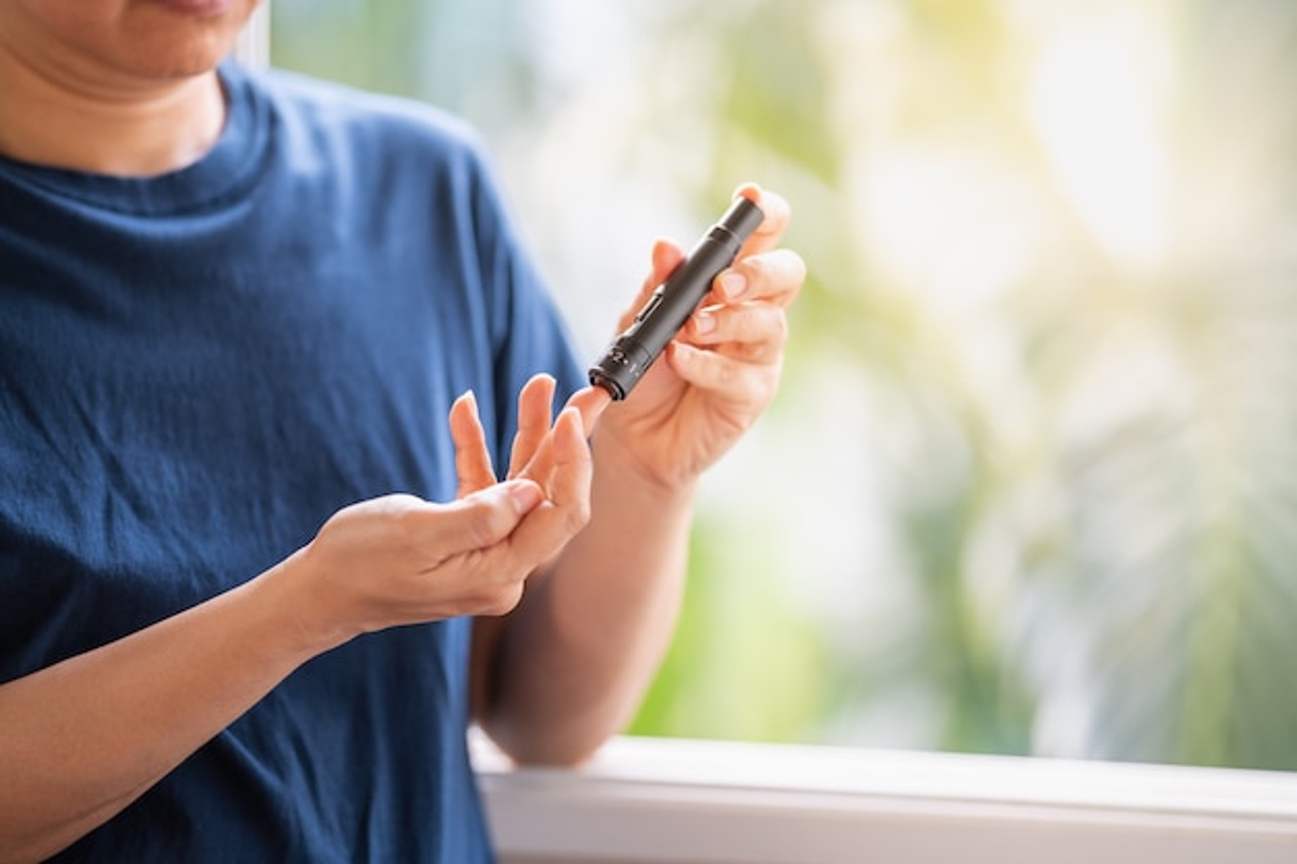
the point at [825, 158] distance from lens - 1.25 metres.
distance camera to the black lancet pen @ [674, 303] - 0.97 metres.
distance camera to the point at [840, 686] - 1.29 metres.
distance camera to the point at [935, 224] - 1.24 metres.
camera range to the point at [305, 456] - 1.06 metres.
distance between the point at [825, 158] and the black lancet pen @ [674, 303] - 0.31 metres.
